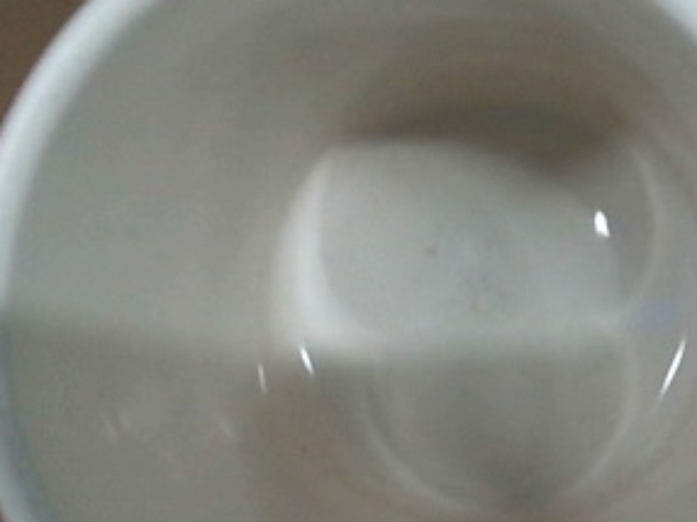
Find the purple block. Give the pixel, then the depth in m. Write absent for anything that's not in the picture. absent
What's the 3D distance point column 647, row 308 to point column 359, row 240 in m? 0.054 m
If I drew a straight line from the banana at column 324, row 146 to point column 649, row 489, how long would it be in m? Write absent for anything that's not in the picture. absent
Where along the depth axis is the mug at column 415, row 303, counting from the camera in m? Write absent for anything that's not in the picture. 0.175 m
